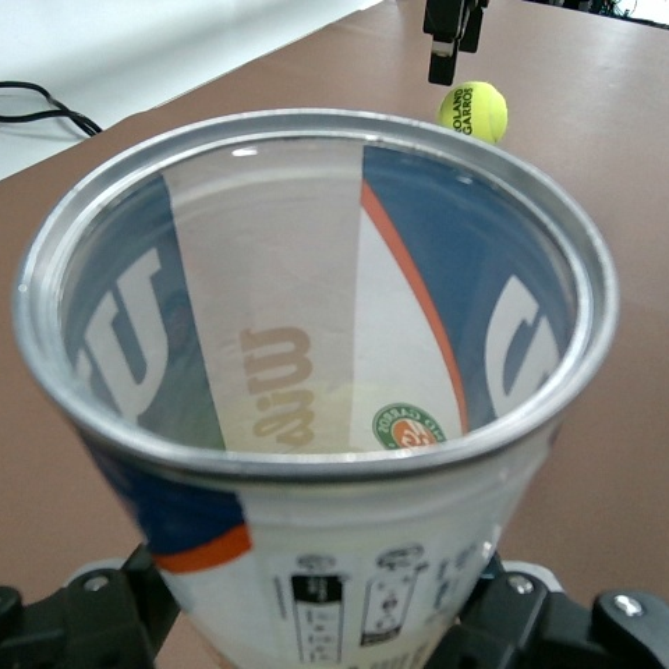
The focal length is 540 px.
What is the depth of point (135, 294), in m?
0.116
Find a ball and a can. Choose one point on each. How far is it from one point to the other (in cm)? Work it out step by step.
Ball: at (471, 108), depth ≈ 49.6 cm
Can: at (325, 404), depth ≈ 16.5 cm
Difference in the image plane ≈ 26.1 cm
Depth difference = 49.6 - 16.5 = 33.1 cm
Total distance = sqrt(difference in the image plane^2 + depth difference^2) = sqrt(26.1^2 + 33.1^2) = 42.2 cm
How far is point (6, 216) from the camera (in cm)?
42.5
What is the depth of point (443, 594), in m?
0.095
